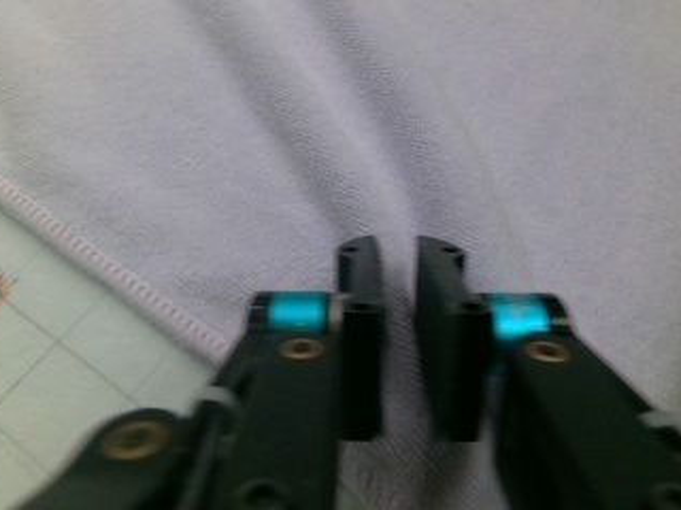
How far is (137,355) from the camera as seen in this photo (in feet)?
0.36

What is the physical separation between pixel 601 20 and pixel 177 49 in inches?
6.22

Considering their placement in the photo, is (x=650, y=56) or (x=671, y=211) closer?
(x=671, y=211)

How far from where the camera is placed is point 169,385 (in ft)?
0.35

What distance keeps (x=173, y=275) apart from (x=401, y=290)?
58 mm

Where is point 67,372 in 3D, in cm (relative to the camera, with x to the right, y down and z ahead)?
(-6.3, 2.7, 10.7)

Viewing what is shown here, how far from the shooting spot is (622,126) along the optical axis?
0.15 metres

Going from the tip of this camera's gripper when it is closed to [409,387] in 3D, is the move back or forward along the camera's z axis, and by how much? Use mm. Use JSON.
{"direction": "back", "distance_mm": 19}

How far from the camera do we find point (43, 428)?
10.1cm

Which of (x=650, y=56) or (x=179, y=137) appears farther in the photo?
(x=650, y=56)

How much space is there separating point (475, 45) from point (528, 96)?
0.096 feet

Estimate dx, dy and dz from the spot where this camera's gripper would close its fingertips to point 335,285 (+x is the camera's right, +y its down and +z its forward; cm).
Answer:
(-1.3, -0.1, -1.3)

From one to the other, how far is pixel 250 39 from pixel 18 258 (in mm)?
98

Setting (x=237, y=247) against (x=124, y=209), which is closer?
(x=237, y=247)

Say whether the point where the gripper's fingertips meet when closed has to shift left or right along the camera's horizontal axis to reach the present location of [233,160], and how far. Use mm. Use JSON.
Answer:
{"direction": "left", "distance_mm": 43}

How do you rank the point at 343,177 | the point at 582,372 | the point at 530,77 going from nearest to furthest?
1. the point at 582,372
2. the point at 343,177
3. the point at 530,77

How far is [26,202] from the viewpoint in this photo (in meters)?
0.13

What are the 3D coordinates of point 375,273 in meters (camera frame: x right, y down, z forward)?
(0.007, 0.003, 0.087)

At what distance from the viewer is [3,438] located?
0.328 feet

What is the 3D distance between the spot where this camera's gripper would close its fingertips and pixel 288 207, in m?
0.03

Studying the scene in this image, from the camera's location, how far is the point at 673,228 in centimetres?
12.5

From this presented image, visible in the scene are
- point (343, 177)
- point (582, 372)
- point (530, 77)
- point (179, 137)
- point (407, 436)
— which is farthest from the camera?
point (530, 77)

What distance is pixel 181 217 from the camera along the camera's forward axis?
5.04 inches

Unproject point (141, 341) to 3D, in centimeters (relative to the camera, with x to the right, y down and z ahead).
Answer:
(-4.7, 2.0, 11.1)

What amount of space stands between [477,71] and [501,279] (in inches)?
3.64

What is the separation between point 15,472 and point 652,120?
0.677 feet

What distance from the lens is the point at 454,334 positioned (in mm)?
75
